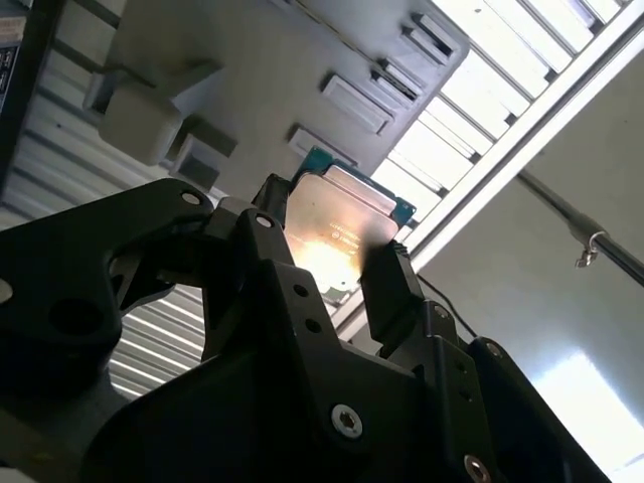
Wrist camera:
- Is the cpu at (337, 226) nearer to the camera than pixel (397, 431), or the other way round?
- pixel (397, 431)
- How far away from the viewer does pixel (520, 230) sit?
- 1.299 m
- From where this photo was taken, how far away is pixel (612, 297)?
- 1.441 m
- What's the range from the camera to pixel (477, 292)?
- 1.432 m
